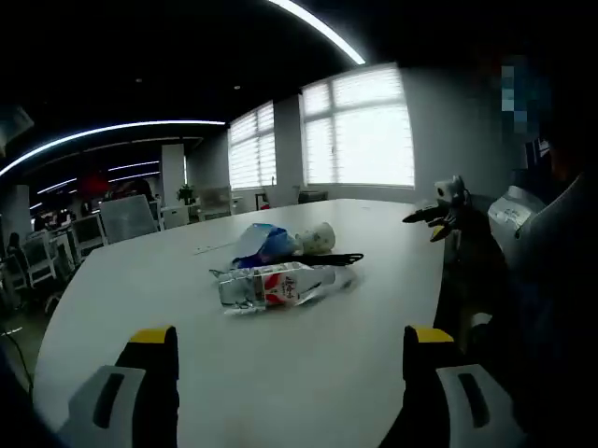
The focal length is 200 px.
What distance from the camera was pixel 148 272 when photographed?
0.394 meters

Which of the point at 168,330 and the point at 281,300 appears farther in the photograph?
the point at 281,300

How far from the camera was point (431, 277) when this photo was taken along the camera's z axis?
0.319 meters

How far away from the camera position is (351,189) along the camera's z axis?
2.690 m

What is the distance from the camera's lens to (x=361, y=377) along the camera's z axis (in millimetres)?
148

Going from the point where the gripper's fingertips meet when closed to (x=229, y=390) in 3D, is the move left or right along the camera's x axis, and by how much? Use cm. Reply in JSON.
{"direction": "left", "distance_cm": 6.1}

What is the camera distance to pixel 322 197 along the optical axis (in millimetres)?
2850

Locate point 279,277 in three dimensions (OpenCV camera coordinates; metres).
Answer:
(-0.024, 0.055, 0.267)

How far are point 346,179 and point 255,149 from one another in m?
2.225

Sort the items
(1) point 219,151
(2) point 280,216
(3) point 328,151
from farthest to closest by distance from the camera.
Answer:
(1) point 219,151
(3) point 328,151
(2) point 280,216

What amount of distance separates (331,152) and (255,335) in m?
3.002

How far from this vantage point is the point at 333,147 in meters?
2.756

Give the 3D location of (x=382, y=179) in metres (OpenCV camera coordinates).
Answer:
(1.126, -0.758, 2.357)

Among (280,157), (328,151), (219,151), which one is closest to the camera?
(328,151)

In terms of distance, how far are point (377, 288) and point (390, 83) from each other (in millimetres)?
2877

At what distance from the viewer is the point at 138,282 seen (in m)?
0.337

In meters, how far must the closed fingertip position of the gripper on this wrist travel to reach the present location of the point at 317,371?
0.093

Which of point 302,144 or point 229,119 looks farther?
point 229,119

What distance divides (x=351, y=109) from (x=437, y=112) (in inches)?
49.37

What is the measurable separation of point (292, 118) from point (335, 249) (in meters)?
3.304

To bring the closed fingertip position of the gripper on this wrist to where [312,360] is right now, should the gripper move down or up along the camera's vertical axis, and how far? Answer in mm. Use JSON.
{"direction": "down", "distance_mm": 79}

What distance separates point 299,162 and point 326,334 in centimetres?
326.1

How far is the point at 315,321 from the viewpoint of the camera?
0.797ft

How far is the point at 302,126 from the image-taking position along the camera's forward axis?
2.978 meters

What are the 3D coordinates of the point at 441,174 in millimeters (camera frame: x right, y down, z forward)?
(1682, -736, 1766)

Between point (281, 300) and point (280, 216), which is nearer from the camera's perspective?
point (281, 300)

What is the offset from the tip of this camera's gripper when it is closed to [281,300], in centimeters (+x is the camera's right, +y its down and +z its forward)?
(-1.9, 3.9, 14.6)
